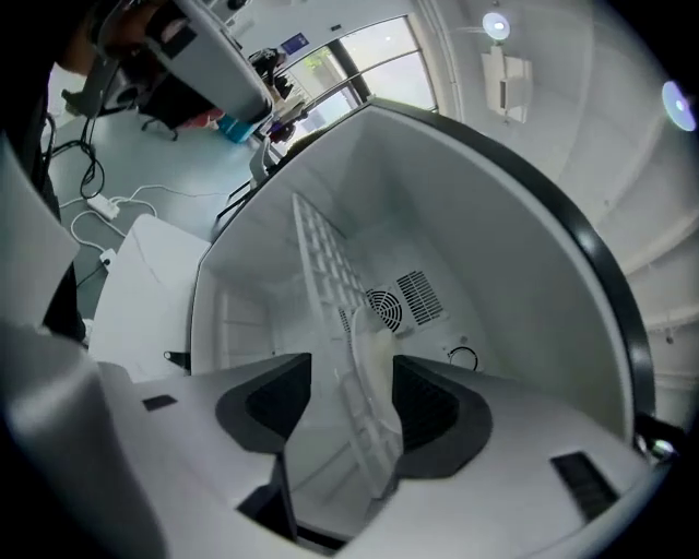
further back: pixel (379, 175) or pixel (244, 316) - Pixel (244, 316).
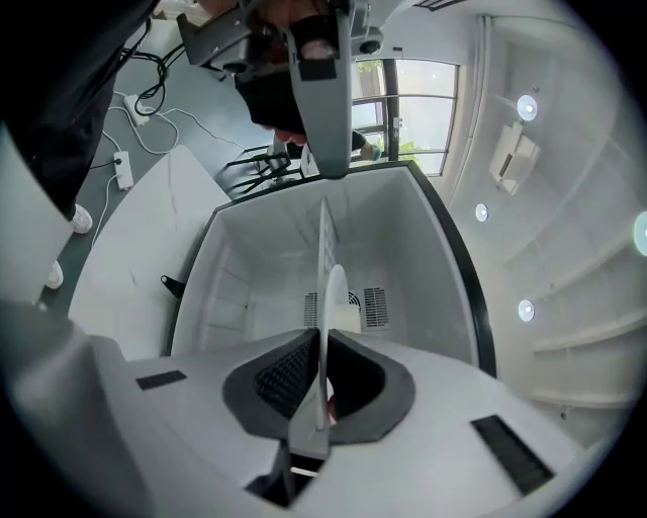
further back: pixel (324, 261) or pixel (212, 290) - Pixel (212, 290).
